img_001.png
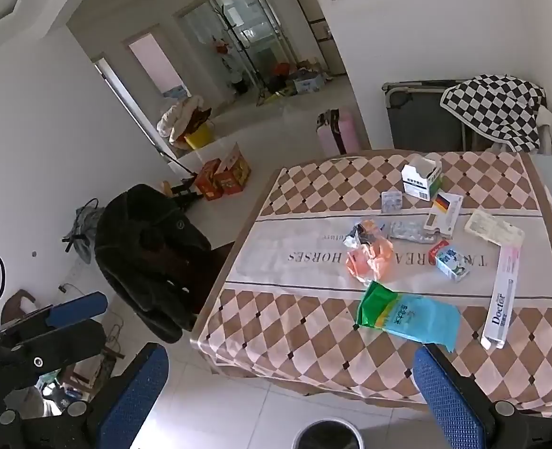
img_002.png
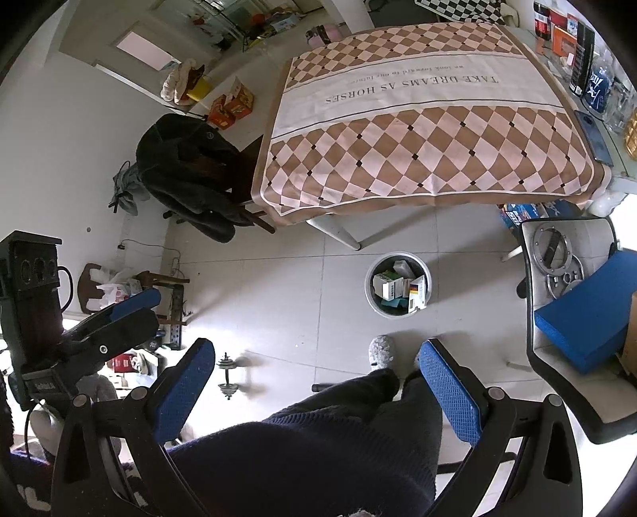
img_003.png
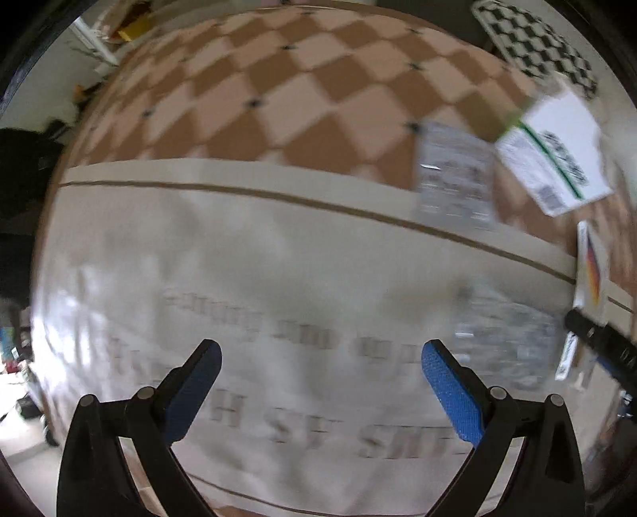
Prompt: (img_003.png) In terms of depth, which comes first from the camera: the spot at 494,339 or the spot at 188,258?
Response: The spot at 494,339

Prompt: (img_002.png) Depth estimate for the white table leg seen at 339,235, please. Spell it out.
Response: Ninety-eight centimetres

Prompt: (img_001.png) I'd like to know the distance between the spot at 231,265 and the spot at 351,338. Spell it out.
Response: Forty centimetres

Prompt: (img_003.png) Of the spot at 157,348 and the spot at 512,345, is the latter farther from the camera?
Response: No

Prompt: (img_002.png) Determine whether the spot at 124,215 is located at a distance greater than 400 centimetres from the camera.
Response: No

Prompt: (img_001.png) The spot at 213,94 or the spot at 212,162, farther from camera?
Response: The spot at 213,94

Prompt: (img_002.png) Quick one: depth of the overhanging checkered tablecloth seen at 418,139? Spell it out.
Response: Forty-two centimetres

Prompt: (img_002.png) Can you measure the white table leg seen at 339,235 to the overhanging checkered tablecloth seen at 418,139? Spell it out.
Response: Fifty-nine centimetres

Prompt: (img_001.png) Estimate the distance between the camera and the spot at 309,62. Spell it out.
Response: Three hundred fifty centimetres

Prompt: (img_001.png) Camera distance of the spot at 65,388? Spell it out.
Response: One hundred thirty-nine centimetres

